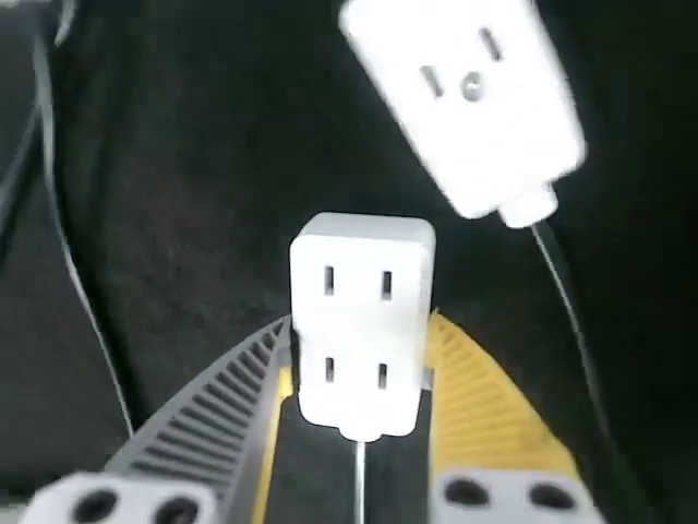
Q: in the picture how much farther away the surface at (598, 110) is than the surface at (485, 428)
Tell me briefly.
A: 1.3 inches farther.
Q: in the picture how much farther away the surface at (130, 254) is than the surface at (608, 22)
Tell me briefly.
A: 1.5 inches farther.
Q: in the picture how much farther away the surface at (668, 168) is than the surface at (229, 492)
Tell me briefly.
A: 2.0 inches farther.
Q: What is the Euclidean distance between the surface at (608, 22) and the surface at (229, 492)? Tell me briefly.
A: Somewhere around 5.3 inches.
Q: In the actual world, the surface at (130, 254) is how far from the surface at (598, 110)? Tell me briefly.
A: Estimated: 5.7 inches.
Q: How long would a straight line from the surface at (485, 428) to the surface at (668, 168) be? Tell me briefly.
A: My estimate is 3.5 inches.
